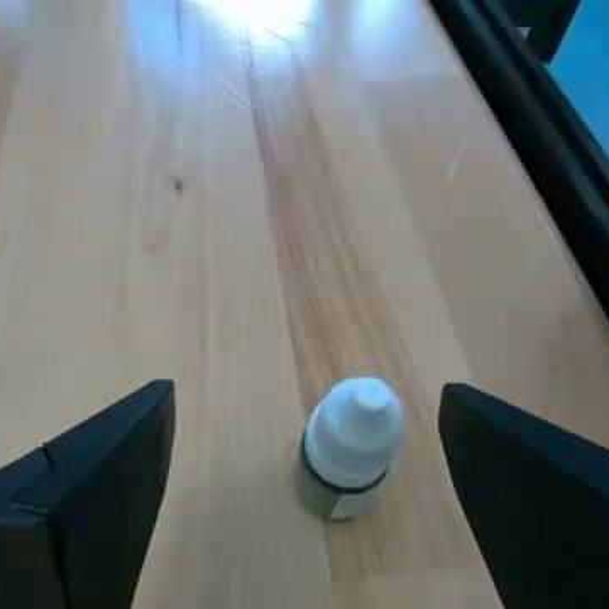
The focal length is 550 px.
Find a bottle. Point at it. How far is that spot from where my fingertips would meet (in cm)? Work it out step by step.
Where the fingertips would meet: pixel (306, 406), depth: about 11.0 cm
Bottle: pixel (352, 449), depth: about 9.7 cm
Forward = object depth - fingertip depth = 9.7 - 11.0 = -1.3 cm
Right of the fingertips: about 0.7 cm
Down from the fingertips: about 0.6 cm
Straight-line distance = sqrt(forward^2 + right^2 + down^2) = sqrt((-1.3)^2 + 0.7^2 + 0.6^2) = 1.6 cm
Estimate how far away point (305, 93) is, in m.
0.221
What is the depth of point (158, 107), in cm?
21.5
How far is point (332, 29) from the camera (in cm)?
25.0
